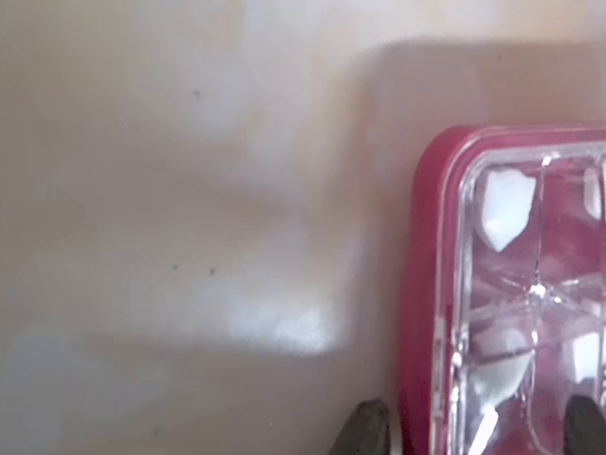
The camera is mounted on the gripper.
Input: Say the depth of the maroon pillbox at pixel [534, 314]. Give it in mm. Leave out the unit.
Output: 103
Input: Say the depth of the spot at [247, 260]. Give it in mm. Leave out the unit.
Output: 92
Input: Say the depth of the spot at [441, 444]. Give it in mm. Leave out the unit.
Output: 98
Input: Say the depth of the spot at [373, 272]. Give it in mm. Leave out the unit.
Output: 101
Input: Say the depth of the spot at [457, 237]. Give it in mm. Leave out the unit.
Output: 91
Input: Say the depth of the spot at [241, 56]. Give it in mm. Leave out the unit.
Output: 84
